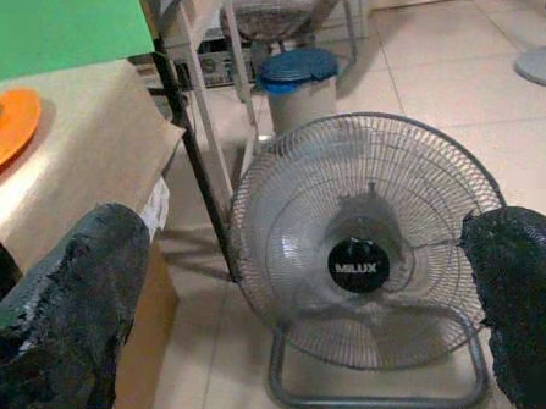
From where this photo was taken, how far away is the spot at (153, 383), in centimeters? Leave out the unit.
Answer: 95.7
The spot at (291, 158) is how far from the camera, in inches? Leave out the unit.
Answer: 28.8
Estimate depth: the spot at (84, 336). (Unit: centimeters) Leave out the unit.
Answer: 7.2
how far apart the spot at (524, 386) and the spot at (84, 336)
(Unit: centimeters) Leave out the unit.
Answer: 6.9
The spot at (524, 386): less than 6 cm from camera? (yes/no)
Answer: no
